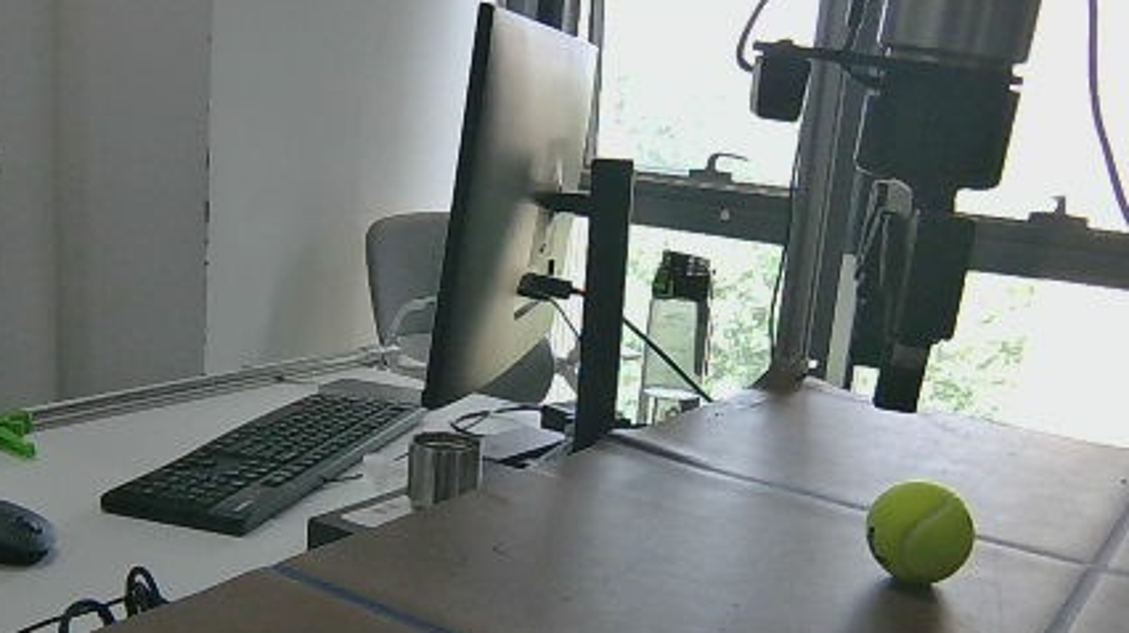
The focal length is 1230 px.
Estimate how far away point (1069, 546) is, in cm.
90.7
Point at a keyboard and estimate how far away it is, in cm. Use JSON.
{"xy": [245, 478], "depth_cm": 115.0}
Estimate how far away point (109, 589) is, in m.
0.930
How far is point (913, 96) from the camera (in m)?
0.570
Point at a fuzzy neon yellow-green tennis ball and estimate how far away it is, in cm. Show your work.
Position in the image: (920, 531)
Edges: (867, 532), (973, 532)
Apparent size = 973 − 867 = 106 px
True size ≈ 6.4 cm
Depth = focal length × true size ÷ apparent size = 1230 × 6.4 ÷ 106 = 74.3 cm
